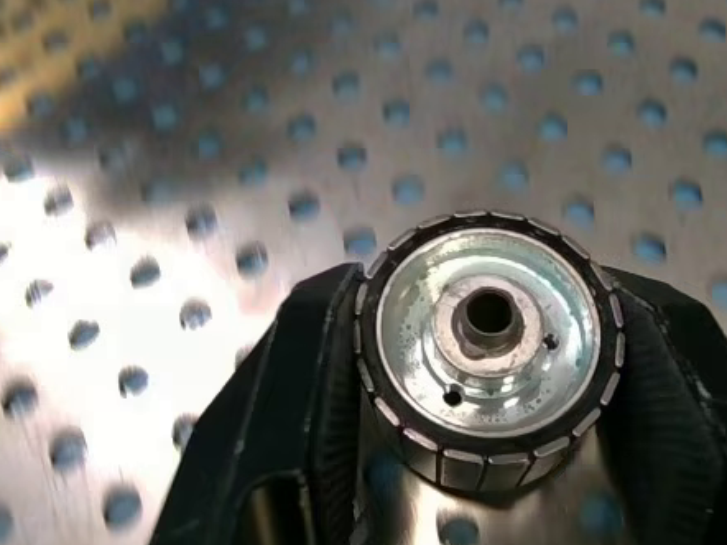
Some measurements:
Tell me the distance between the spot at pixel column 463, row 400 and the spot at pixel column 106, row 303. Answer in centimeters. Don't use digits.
Eight centimetres.
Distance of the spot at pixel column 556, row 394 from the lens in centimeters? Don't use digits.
Nine centimetres.
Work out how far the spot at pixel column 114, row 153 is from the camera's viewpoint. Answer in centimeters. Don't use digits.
Fifteen centimetres.
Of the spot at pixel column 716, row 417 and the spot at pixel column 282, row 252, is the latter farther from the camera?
Yes.
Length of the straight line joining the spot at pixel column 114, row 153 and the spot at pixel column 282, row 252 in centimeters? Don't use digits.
Five centimetres.
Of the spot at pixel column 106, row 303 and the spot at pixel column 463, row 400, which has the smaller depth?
The spot at pixel column 463, row 400.
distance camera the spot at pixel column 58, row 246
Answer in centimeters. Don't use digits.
Fourteen centimetres.
